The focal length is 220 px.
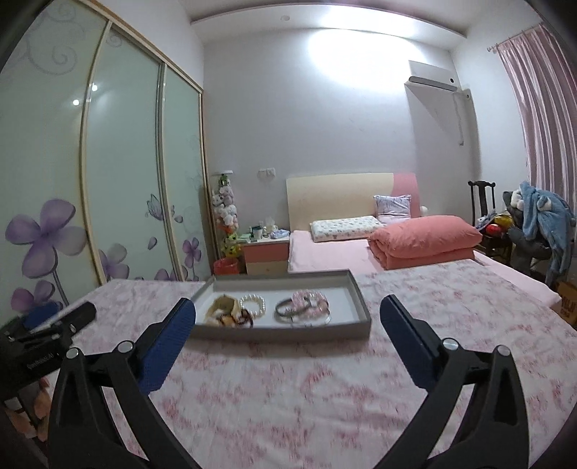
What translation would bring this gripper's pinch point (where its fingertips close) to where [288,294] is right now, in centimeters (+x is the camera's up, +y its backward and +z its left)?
(-9.4, -34.2, 0.2)

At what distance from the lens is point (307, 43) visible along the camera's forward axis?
6.420ft

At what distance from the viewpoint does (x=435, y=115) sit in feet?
6.730

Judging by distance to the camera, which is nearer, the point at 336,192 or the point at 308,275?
the point at 308,275

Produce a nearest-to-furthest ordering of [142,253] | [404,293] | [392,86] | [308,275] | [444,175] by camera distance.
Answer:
1. [404,293]
2. [308,275]
3. [142,253]
4. [392,86]
5. [444,175]

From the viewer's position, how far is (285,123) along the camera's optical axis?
2196 mm

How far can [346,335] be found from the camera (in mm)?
296

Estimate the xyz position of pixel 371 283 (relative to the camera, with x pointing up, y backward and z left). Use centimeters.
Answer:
(-11.2, -47.5, -18.8)

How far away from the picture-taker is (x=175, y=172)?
66.93 inches

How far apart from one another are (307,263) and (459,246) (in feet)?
3.331

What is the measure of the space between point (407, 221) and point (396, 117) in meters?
1.527

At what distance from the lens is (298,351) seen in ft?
0.956

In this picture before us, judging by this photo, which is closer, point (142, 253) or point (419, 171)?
point (142, 253)

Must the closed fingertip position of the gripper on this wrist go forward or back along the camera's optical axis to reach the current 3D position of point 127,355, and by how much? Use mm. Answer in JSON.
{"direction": "back", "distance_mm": 75}

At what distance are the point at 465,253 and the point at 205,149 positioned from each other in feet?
8.605

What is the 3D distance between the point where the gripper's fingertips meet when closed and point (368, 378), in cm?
19.2

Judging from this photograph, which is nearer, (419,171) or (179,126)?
(179,126)

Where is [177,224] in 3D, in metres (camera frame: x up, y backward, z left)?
(0.085, -1.700, 0.931)

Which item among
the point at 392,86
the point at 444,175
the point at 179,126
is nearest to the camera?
the point at 179,126

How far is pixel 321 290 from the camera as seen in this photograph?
47.3 cm

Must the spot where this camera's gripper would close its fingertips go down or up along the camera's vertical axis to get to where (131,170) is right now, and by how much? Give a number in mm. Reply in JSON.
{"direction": "up", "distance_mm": 450}

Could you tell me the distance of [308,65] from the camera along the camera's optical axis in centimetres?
202.9

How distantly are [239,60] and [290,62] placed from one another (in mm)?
630

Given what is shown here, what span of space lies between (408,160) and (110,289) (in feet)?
9.040

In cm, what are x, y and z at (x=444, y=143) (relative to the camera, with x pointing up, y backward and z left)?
(114.4, -211.0, -195.8)

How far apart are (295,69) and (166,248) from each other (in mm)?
2315

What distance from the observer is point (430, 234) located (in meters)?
1.124
